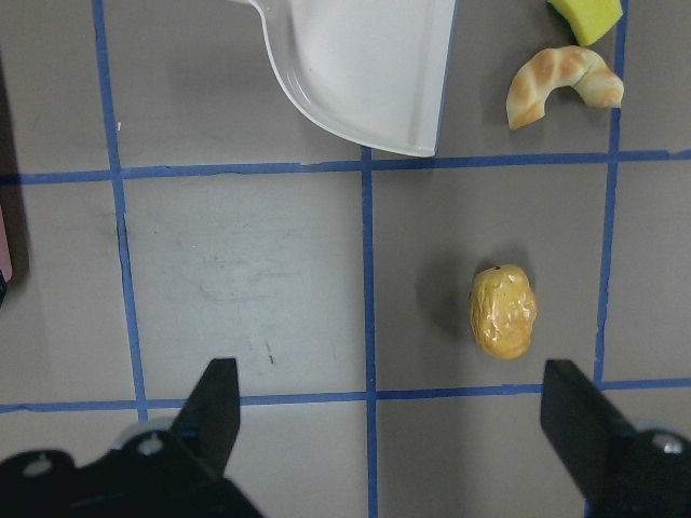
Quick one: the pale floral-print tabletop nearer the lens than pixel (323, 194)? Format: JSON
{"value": null}

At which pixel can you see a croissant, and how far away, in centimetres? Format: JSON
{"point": [560, 81], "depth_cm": 42.6}

